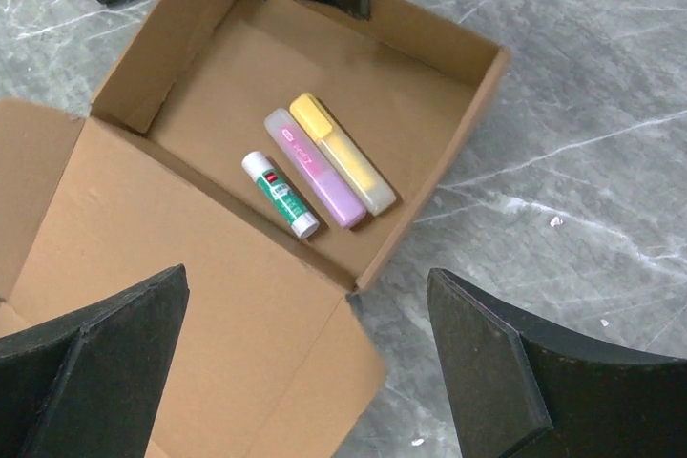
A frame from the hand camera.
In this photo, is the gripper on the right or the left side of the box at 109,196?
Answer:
right
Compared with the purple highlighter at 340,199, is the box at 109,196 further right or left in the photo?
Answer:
left
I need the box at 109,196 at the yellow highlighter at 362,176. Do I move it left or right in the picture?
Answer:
right
